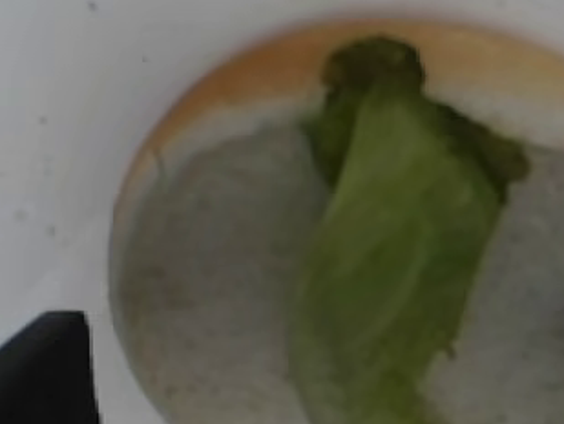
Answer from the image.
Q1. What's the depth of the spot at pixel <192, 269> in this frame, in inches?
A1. roughly 5.6 inches

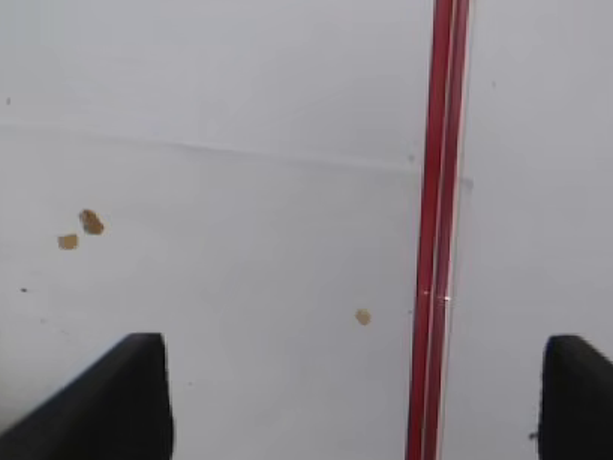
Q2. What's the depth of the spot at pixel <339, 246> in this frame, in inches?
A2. roughly 9.5 inches

